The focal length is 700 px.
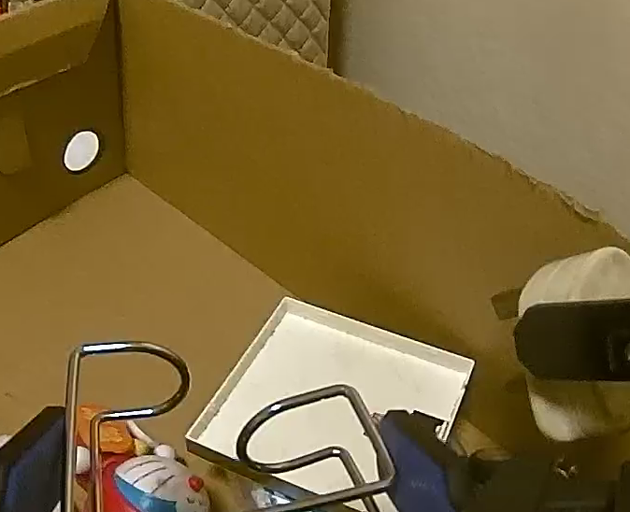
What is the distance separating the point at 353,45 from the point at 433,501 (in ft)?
2.840

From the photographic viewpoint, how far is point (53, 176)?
369 mm

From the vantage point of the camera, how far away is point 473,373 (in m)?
0.293

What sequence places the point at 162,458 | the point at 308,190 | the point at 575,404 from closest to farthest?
the point at 575,404, the point at 162,458, the point at 308,190

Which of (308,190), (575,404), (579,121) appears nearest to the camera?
(575,404)

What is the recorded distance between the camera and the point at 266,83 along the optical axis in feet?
0.989

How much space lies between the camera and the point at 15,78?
0.312 m

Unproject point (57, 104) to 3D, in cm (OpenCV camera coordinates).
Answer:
(-13.4, -8.1, 34.4)

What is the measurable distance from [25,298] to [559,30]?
24.09 inches

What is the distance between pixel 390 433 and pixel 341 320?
16.2cm

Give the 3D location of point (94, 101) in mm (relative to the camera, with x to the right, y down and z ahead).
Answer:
(-120, -86, 366)

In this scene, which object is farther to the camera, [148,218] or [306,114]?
[148,218]

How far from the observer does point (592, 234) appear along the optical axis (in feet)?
0.742

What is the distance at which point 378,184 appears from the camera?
0.287m

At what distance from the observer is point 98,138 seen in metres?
0.385

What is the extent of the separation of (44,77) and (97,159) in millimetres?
76

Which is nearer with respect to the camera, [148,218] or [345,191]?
[345,191]

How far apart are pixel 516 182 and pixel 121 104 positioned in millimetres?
241

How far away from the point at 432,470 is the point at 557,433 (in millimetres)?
80

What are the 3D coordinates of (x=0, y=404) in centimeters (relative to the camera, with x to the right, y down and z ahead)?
(-14.1, 6.8, 29.0)

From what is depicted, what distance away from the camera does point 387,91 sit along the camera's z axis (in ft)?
2.984

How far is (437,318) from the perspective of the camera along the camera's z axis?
0.298m

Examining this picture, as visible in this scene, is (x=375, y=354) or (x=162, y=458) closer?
(x=162, y=458)
